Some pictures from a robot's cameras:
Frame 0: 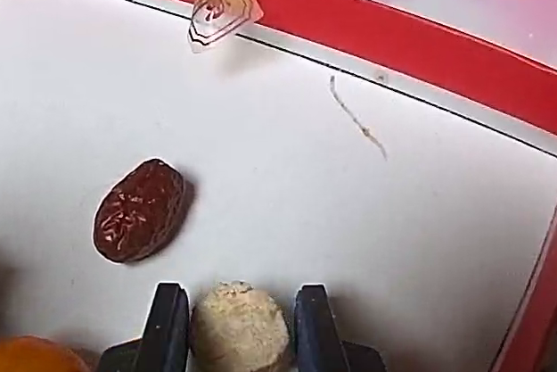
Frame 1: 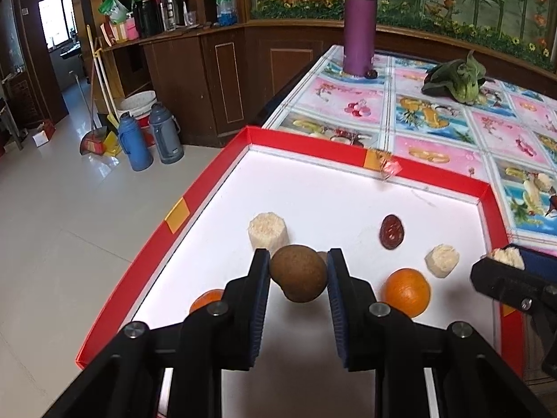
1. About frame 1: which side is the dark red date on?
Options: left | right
right
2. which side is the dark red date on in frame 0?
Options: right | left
left
